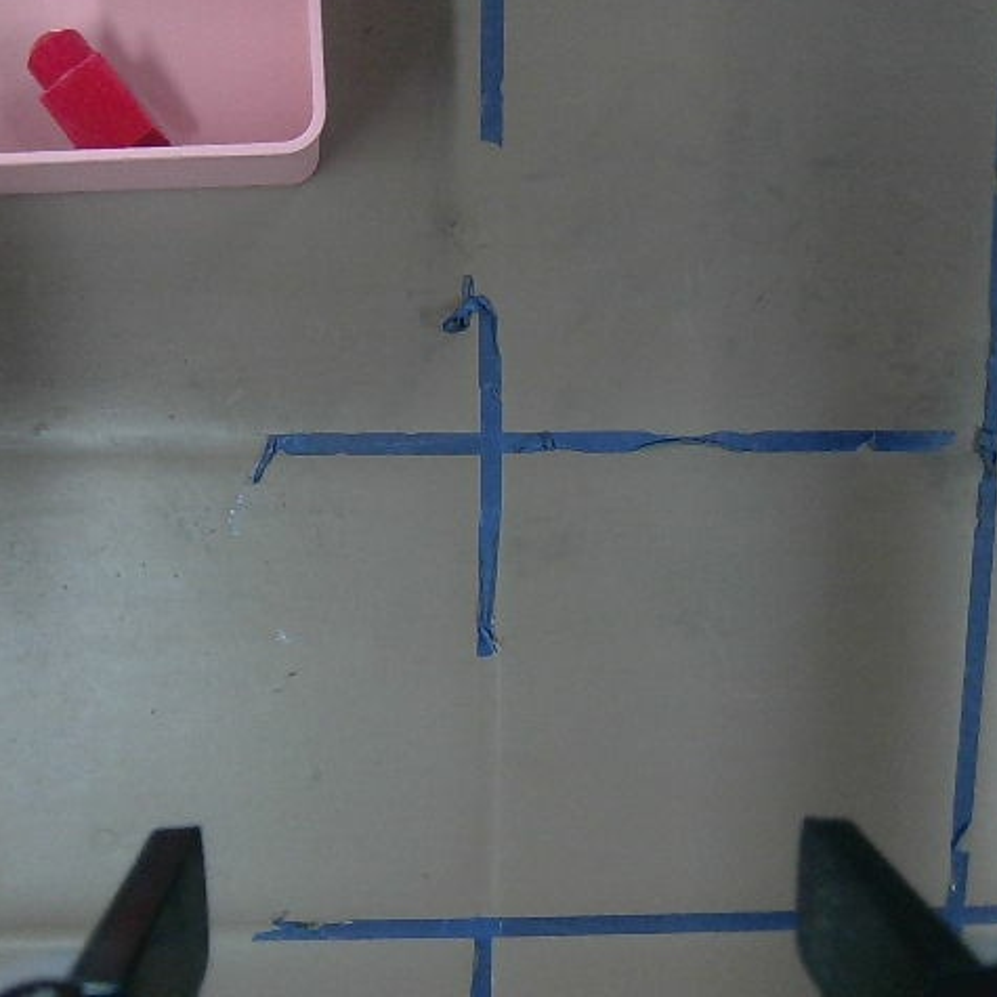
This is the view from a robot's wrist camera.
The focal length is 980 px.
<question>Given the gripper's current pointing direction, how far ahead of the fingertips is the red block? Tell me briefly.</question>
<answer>Roughly 26 centimetres ahead of the tips.</answer>
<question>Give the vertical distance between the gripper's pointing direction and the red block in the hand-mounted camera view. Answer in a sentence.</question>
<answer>That's 19 centimetres up, gripper frame.</answer>
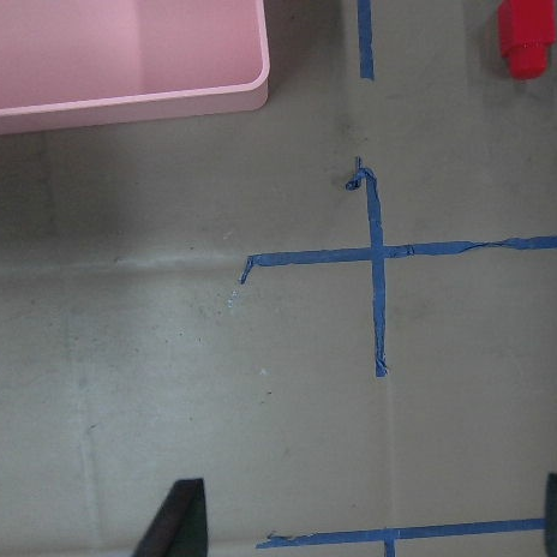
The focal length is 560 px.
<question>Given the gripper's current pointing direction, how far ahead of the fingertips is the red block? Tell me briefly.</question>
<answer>Roughly 26 centimetres ahead of the tips.</answer>
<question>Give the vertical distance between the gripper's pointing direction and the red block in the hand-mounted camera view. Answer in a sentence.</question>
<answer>That's 22 centimetres up, gripper frame.</answer>
